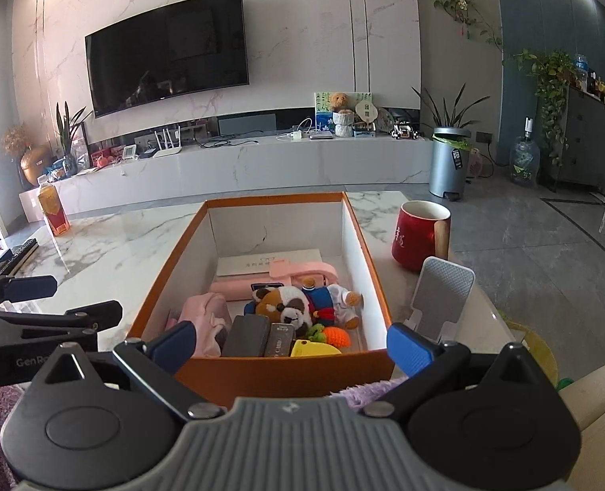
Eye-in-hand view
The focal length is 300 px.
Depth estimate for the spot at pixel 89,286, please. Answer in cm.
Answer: I'd say 45.8 cm.
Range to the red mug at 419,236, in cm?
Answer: Roughly 42.0 cm from the viewpoint.
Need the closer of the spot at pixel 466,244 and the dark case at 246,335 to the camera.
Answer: The dark case at 246,335 is nearer.
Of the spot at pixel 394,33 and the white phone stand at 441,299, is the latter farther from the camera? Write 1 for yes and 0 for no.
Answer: 0
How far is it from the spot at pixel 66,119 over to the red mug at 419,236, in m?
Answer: Best guess: 2.551 m.
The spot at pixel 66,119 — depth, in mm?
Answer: Looks like 1633 mm.
